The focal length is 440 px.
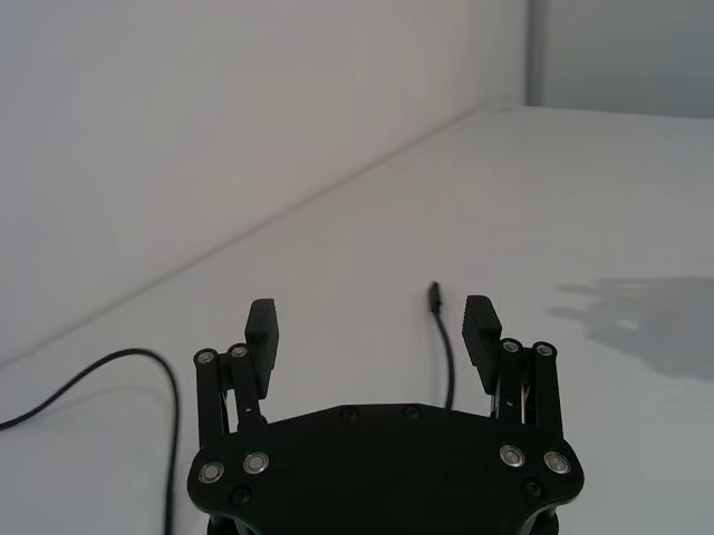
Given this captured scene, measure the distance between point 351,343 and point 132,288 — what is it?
0.262 metres

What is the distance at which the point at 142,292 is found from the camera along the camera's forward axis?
18.59 inches

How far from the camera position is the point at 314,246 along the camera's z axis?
49.1 cm

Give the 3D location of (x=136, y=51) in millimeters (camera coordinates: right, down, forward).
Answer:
(-200, -198, 396)

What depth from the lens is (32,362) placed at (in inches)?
15.74

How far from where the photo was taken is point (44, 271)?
39.8cm

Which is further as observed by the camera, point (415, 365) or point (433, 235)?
point (433, 235)

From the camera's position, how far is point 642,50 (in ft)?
2.130

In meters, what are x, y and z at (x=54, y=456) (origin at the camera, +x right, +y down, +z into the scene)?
(-0.216, 0.134, 0.310)

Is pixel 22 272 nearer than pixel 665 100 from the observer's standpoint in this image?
Yes

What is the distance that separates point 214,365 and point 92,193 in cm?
34.2

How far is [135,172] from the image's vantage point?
1.406ft

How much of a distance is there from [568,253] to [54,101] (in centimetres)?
45.8

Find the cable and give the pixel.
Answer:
(449, 359)

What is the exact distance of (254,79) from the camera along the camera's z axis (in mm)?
488

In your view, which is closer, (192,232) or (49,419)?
(49,419)

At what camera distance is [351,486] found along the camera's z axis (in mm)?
101

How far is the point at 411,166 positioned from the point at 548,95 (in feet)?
1.161
